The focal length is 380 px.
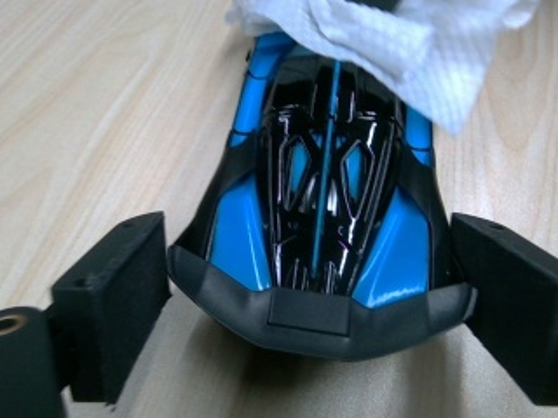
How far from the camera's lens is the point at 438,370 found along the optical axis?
0.103 meters

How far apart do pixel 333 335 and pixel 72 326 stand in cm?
4.6

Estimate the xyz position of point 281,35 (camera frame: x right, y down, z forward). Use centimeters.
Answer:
(0.1, -6.2, 13.6)

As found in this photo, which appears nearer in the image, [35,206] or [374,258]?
[374,258]

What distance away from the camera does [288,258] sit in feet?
0.261

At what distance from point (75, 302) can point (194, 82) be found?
0.127 m

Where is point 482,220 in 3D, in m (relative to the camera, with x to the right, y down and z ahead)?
(0.046, 0.003, 0.086)

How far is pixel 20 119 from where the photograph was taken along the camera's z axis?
0.528 ft

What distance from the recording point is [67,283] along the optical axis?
0.201 feet

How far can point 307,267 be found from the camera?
7.8cm

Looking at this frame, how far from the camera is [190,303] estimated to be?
0.115 meters

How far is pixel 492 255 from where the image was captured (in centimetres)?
7.5

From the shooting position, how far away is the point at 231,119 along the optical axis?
153 millimetres

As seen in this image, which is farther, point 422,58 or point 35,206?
point 35,206

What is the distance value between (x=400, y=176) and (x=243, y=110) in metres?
0.046

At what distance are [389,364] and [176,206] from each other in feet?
0.279

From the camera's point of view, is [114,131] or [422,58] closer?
[422,58]
